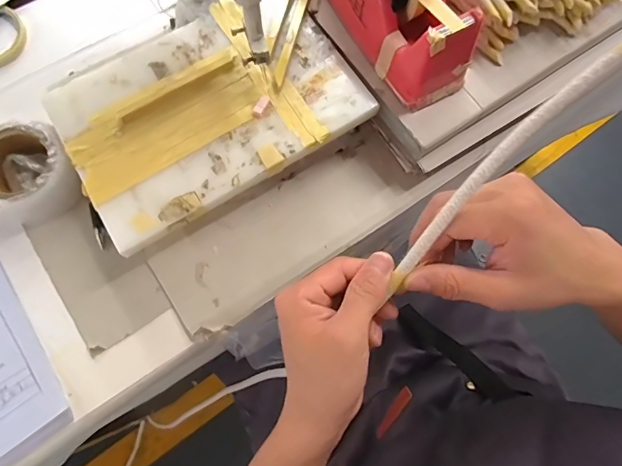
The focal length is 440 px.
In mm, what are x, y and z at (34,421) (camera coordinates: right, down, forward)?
(-263, 178, 423)

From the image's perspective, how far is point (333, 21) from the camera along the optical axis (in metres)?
0.479

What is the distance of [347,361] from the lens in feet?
0.903

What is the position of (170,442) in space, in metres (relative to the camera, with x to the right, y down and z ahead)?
(-0.334, 0.493, 1.055)

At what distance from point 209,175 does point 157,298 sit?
5.59 inches

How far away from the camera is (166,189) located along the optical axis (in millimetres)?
426

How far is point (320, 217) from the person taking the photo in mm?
482

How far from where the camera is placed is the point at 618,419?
31.1cm

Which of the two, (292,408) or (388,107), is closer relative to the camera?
(292,408)

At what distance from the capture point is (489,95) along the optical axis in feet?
1.505

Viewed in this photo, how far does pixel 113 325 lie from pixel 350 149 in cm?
31.9

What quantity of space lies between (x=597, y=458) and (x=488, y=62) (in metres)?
0.375

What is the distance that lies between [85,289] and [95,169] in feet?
0.417

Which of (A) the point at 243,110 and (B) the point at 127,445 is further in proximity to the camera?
(B) the point at 127,445

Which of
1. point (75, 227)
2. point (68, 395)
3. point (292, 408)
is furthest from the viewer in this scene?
point (75, 227)

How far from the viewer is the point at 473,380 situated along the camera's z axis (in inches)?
20.61

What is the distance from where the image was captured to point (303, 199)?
1.594ft

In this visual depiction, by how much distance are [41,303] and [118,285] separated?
0.079 m

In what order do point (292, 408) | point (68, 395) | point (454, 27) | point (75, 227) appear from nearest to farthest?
1. point (292, 408)
2. point (454, 27)
3. point (68, 395)
4. point (75, 227)

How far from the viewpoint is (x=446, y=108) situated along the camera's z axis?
0.455 m

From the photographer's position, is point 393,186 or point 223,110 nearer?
point 223,110

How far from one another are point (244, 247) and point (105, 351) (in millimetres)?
172

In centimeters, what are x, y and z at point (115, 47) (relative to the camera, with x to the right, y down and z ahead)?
(-24.4, -23.2, 53.4)
